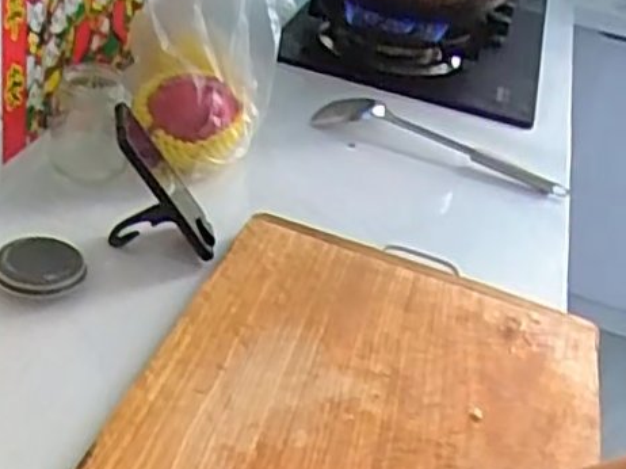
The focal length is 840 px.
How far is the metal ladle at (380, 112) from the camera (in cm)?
107.6
